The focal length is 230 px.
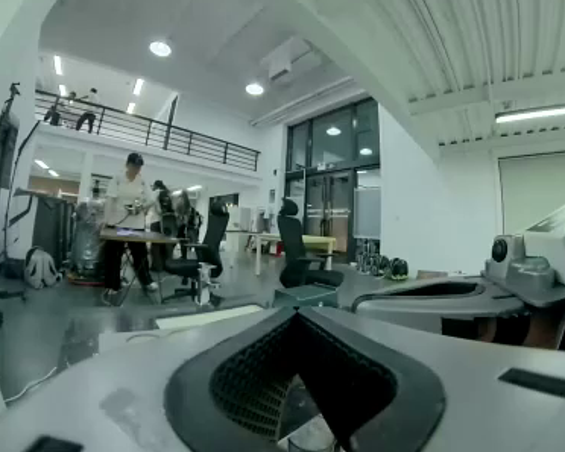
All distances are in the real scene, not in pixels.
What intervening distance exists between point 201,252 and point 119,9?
5804 millimetres

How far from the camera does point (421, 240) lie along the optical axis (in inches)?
165.36

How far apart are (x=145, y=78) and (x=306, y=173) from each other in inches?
226.66

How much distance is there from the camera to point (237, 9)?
373.2cm

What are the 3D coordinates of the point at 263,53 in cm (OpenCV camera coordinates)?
(-56.2, -470.1, 520.5)

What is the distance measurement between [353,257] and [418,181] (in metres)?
2.396

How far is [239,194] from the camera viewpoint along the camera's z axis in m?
7.604

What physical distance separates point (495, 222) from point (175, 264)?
5048 millimetres

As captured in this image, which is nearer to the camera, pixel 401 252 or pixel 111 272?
pixel 111 272

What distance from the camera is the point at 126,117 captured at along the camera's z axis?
5333 millimetres

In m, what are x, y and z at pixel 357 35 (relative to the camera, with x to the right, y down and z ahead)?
(0.630, -1.584, 1.464)

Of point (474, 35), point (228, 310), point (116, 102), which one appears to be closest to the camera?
point (228, 310)

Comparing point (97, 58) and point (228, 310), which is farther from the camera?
point (97, 58)

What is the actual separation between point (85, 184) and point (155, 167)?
1939 mm

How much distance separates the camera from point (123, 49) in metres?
4.282

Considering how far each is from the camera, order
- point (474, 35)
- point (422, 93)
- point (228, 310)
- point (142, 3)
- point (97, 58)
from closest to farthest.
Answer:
point (228, 310)
point (474, 35)
point (422, 93)
point (142, 3)
point (97, 58)

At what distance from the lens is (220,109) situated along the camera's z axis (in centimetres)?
703.0

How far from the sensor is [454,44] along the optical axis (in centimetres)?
137.0

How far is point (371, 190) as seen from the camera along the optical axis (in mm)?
5315

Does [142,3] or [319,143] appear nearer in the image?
[142,3]

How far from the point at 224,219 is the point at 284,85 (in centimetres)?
591.8

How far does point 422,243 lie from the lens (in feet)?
13.707

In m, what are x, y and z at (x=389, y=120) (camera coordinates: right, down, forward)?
(2.535, -2.448, 4.699)
